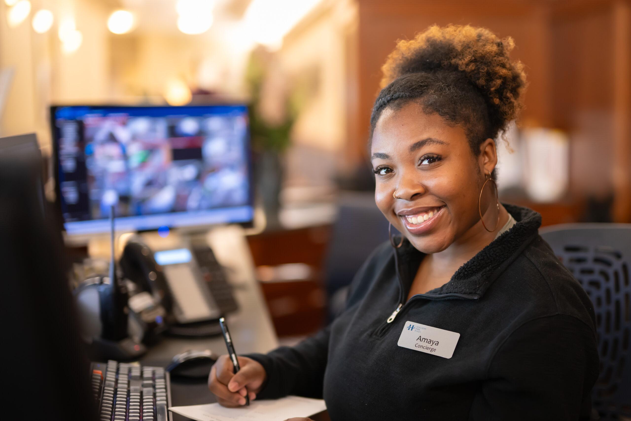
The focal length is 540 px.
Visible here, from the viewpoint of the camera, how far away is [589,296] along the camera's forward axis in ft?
4.18

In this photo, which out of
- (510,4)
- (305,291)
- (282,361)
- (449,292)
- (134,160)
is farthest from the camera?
(510,4)

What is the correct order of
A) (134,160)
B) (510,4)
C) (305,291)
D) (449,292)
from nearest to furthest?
(449,292)
(134,160)
(305,291)
(510,4)

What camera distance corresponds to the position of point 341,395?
983 mm

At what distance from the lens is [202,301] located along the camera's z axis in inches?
58.6

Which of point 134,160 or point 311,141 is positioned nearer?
point 134,160

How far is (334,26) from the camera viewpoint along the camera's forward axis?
439 cm

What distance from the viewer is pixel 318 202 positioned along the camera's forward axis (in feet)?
12.5

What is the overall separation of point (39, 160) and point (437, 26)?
870 mm

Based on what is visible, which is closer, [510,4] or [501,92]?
[501,92]

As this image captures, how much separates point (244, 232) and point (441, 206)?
5.72 ft

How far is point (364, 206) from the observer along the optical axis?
7.66 feet

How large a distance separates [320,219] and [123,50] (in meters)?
3.40

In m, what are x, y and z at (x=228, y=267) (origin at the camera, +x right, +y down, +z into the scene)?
(-0.31, 0.20, 1.92)

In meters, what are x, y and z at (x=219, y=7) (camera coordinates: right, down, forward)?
(-0.96, -2.04, 5.38)

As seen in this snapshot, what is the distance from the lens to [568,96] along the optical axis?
396cm

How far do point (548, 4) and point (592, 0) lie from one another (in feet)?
1.10

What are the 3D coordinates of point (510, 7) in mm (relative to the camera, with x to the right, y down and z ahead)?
(1402, -1462, 3855)

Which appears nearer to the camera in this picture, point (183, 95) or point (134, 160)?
point (134, 160)

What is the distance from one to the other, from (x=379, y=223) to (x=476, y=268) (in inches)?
53.4

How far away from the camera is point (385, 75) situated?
1.15 m

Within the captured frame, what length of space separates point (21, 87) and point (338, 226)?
1606 mm

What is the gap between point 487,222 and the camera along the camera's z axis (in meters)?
0.98
